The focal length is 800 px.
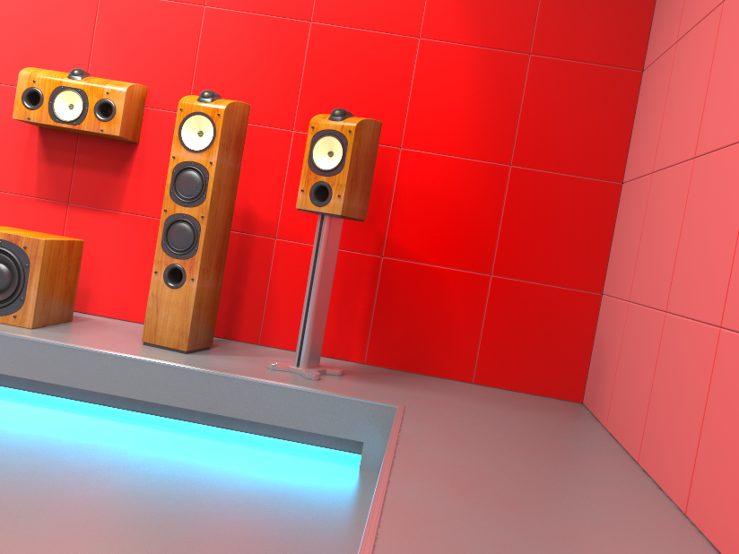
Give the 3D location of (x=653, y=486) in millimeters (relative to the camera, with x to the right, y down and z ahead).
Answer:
(830, 612, 2322)

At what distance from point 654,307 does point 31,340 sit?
2.24 metres

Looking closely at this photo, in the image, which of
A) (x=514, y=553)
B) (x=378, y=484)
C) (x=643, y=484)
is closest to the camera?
(x=514, y=553)

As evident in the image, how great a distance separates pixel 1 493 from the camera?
6.93 ft

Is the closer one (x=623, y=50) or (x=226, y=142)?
(x=226, y=142)

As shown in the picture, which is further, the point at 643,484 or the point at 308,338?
the point at 308,338

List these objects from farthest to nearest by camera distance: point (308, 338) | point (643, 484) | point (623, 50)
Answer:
1. point (623, 50)
2. point (308, 338)
3. point (643, 484)

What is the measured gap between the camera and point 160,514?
7.07 ft

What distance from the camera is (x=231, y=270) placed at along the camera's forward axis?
369 centimetres

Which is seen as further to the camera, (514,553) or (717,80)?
(717,80)

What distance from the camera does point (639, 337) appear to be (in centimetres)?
280

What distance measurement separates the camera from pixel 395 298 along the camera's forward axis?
3.62 meters

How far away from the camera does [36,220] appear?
376 cm

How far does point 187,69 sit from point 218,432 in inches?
66.7

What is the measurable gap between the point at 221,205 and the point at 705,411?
1988 millimetres

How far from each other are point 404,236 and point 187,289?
3.34 feet

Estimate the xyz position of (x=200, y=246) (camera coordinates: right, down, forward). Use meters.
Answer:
(-0.67, -0.12, 3.14)

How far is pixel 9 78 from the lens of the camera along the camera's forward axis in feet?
12.3

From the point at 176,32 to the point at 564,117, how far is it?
181cm

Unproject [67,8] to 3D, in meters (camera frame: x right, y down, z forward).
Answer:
(-1.41, -1.25, 3.71)

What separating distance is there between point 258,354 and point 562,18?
6.55 feet

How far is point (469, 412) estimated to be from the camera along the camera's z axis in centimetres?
294

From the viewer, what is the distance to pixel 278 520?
225 centimetres
